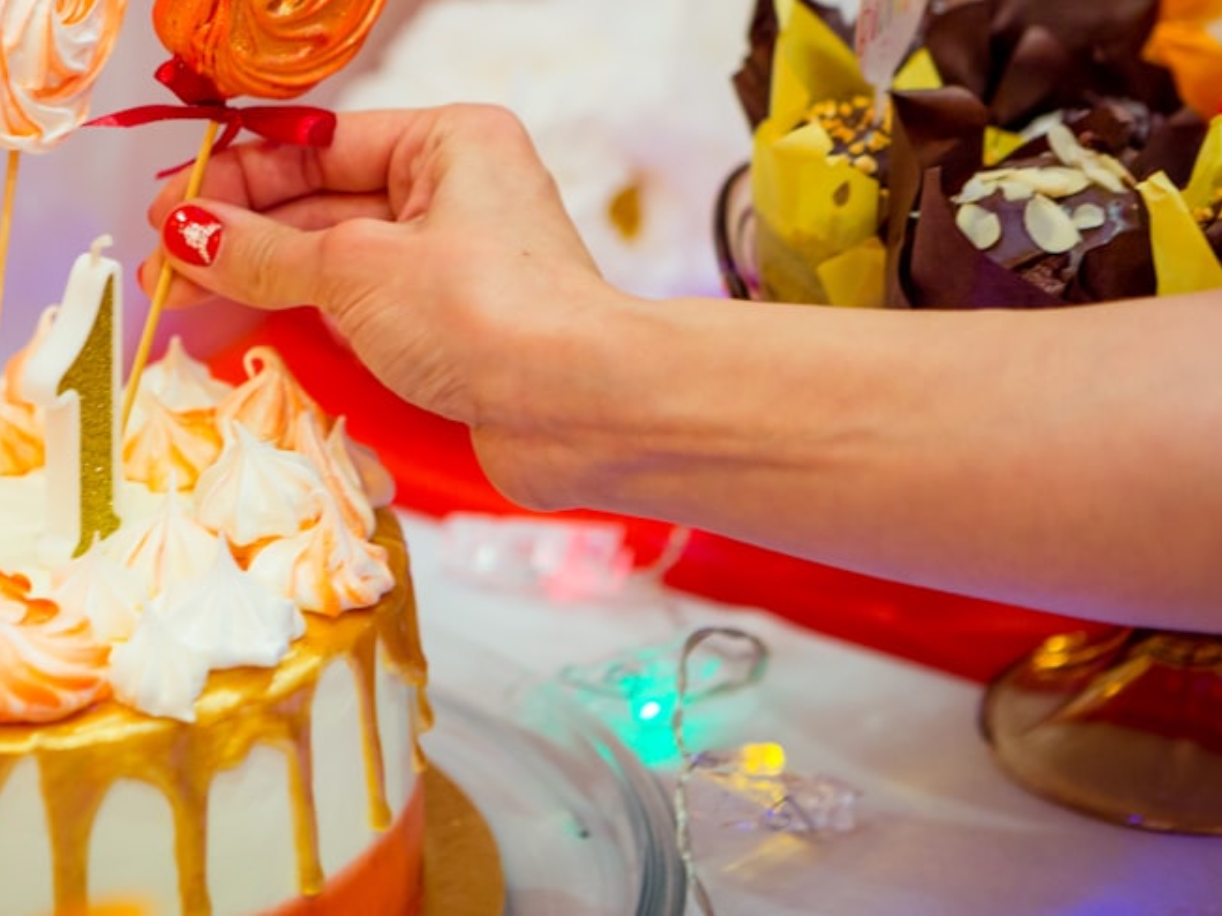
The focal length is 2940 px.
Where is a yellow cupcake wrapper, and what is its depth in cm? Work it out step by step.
Position in the image: (811, 181)
Edges: (802, 2), (819, 303)
Size in the image = sqrt((819 - 802)^2 + (303 - 2)^2) = 301 px
True size ≈ 8.3 cm
Distance = focal length * true size / size in the image = 2940 * 8.3 / 301 = 81.1 cm
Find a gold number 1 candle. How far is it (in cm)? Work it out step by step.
Position in the image: (81, 402)
Edges: (74, 552), (102, 235)
Size in the image = sqrt((102 - 74)^2 + (552 - 235)^2) = 318 px
True size ≈ 7.8 cm
Distance = focal length * true size / size in the image = 2940 * 7.8 / 318 = 72.1 cm
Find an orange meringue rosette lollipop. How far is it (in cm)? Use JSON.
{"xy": [263, 4], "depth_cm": 73.9}
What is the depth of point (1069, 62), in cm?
89.4
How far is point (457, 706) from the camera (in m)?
0.844
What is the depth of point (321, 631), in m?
0.698
